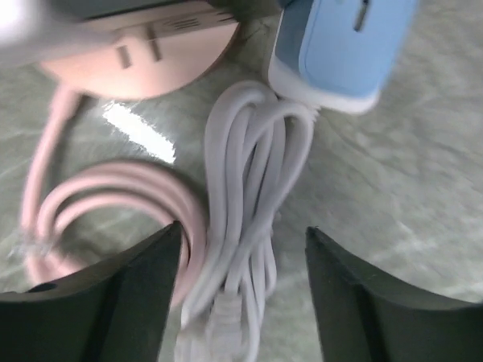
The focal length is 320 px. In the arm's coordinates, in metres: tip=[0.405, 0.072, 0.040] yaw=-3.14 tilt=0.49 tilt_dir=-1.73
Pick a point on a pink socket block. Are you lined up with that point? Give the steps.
Pink socket block: at (136, 56)
Spot straight below the gripper: (242, 229)
Error right in the image ≈ -0.040 m
Error up in the image ≈ 0.077 m
Image right, in the arm's axes = (cos(yaw), sin(yaw)) = (cos(-3.14), sin(-3.14)) = (-1.000, -0.002)
Image up, in the arm's axes = (-sin(yaw), cos(yaw)) = (0.002, -1.000)
Move = error right × image right + error up × image up = -0.040 × (-1.000, -0.002) + 0.077 × (0.002, -1.000) = (0.040, -0.077) m
Goal = tip + move = (0.405, 0.072) + (0.040, -0.077) = (0.445, -0.005) m
Distance to move = √(0.040² + (-0.077)²) = 0.087 m
Lined up (within 0.02 m)? 0.087 ≥ 0.02, so no
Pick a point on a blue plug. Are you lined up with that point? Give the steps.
Blue plug: at (341, 48)
Spot straight below the gripper: (242, 229)
Error right in the image ≈ 0.024 m
Error up in the image ≈ 0.078 m
Image right, in the arm's axes = (cos(yaw), sin(yaw)) = (cos(-3.14), sin(-3.14)) = (-1.000, -0.002)
Image up, in the arm's axes = (-sin(yaw), cos(yaw)) = (0.002, -1.000)
Move = error right × image right + error up × image up = 0.024 × (-1.000, -0.002) + 0.078 × (0.002, -1.000) = (-0.024, -0.078) m
Goal = tip + move = (0.405, 0.072) + (-0.024, -0.078) = (0.381, -0.006) m
Distance to move = √((-0.024)² + (-0.078)²) = 0.082 m
Lined up (within 0.02 m)? 0.082 ≥ 0.02, so no
